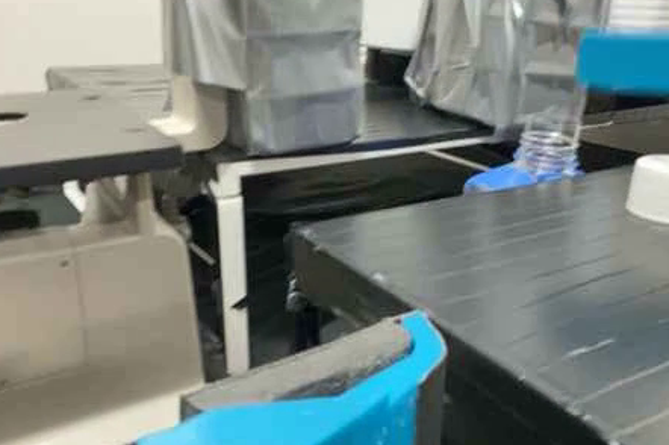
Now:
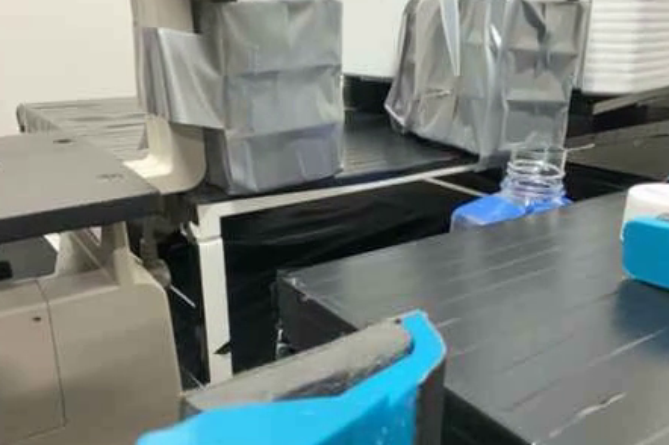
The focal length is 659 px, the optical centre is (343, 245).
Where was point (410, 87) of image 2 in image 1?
[431, 59]
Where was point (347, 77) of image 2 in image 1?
[369, 50]
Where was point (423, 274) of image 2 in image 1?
[434, 230]
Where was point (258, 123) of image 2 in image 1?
[278, 85]
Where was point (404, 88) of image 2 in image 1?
[425, 60]
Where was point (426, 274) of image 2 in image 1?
[437, 230]
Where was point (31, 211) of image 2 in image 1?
[56, 158]
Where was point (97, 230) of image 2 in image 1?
[122, 185]
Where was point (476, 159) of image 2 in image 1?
[491, 131]
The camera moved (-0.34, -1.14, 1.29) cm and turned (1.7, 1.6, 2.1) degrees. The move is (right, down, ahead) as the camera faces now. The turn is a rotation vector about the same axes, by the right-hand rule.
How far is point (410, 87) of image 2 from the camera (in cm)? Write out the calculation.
Match in image 1: (431, 59)
Lens distortion: small
Without the rotation = (431, 59) rotated by (-1.7, -1.6, -2.1) degrees = (405, 78)
Shift in y = 78 - 87 = -9 px, too small to triangulate
Estimated depth: about 55.9 cm
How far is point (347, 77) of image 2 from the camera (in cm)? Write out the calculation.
Match in image 1: (369, 50)
Lens distortion: small
Without the rotation = (369, 50) rotated by (-1.7, -1.6, -2.1) degrees = (344, 71)
Shift in y = 71 - 77 = -6 px, too small to triangulate
Estimated depth: about 73.1 cm
